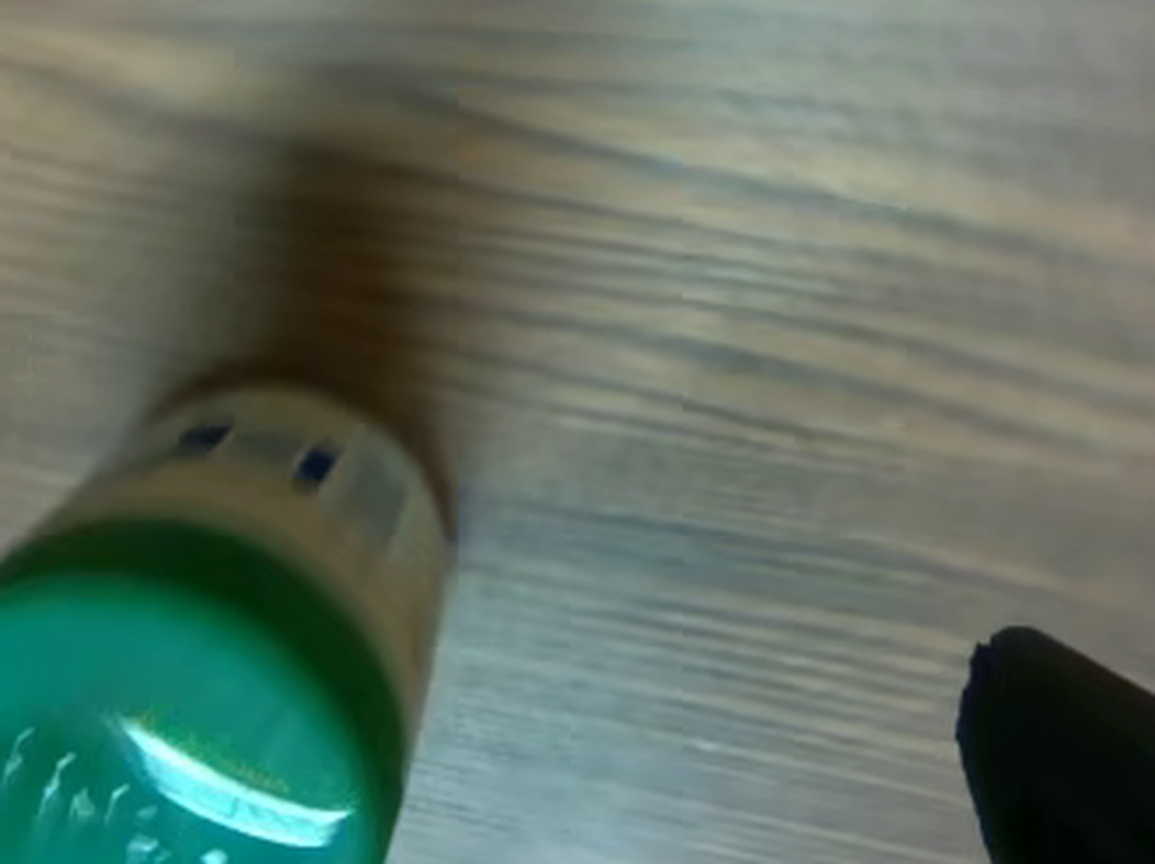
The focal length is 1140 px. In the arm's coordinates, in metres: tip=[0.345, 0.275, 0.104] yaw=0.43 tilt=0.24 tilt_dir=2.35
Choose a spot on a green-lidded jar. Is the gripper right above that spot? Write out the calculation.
Green-lidded jar: at (159, 694)
Spot straight below the gripper: (506, 330)
Offset right in the picture ≈ -0.036 m
Offset up in the picture ≈ -0.020 m
Picture right, in the arm's axes = (cos(yaw), sin(yaw)) = (cos(0.43), sin(0.43)) = (0.909, 0.417)
Picture up, in the arm's axes = (-sin(yaw), cos(yaw)) = (-0.417, 0.909)
Move = offset right · picture right + offset up · picture up = -0.036 · (0.909, 0.417) + (-0.020) · (-0.417, 0.909) = (-0.024, -0.033) m
New position = tip + move = (0.345, 0.275) + (-0.024, -0.033) = (0.321, 0.242) m
Distance to move = √((-0.024)² + (-0.033)²) = 0.041 m
Lined up (within 0.02 m)? 0.041 ≥ 0.02, so no
